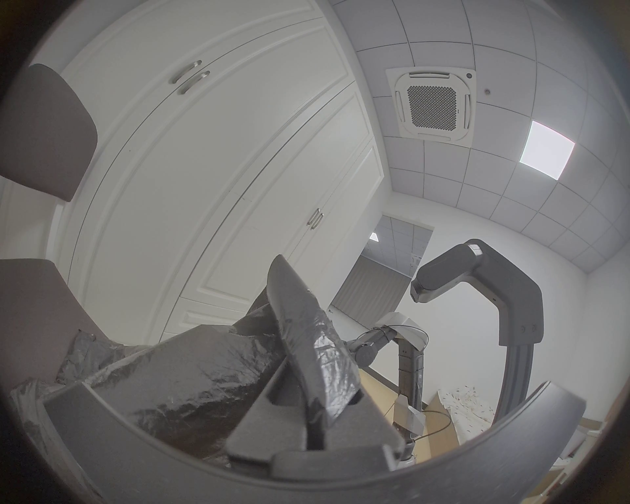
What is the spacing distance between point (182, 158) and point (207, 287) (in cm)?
47.2

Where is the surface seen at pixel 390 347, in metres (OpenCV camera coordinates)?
(1.006, 1.250, 1.930)

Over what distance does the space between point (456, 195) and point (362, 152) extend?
213.3 cm

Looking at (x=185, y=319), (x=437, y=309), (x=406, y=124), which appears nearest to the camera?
(x=185, y=319)

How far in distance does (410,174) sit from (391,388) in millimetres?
3097

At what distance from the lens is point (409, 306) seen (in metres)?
2.068

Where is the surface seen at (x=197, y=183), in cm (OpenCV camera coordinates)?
(-36.5, -21.6, 44.3)

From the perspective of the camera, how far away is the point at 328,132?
2.370ft

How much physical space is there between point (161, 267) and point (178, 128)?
0.435 m

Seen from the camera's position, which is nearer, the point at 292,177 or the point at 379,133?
the point at 292,177

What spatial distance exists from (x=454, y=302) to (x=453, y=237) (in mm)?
971

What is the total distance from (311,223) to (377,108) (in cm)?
198.5

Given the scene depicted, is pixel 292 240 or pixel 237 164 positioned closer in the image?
pixel 237 164

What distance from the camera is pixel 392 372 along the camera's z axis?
1.793 meters

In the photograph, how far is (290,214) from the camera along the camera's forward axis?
0.774 metres

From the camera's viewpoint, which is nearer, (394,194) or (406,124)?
(406,124)

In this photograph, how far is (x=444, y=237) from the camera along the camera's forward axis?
2.194 meters

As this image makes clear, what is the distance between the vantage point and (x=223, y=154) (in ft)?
1.515

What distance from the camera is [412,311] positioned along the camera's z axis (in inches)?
80.71

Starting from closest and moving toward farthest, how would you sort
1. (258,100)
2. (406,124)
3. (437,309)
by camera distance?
(258,100) < (406,124) < (437,309)

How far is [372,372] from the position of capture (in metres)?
1.895

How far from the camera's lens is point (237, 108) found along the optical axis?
41.7cm

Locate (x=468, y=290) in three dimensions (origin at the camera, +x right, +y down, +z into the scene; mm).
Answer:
(2064, 505, 1760)
